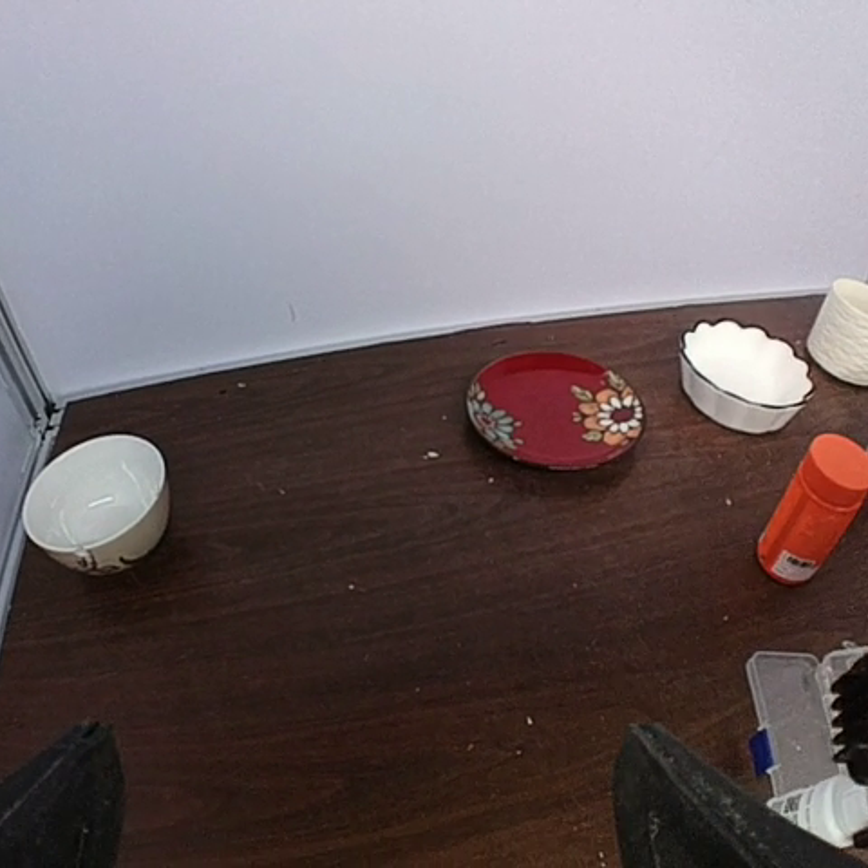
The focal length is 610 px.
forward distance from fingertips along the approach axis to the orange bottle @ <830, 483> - 21 cm
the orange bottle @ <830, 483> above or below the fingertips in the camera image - Above
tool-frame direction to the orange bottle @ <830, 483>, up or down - Down
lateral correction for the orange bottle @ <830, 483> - Right
